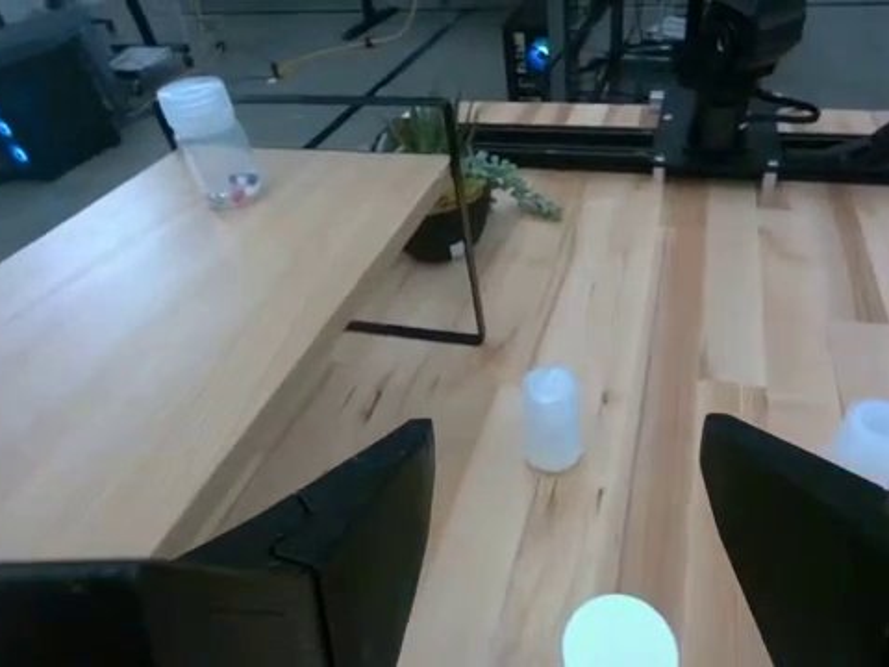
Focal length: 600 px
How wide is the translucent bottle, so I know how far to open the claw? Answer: roughly 3.5 centimeters
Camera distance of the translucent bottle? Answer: Estimated at 33.3 centimeters.
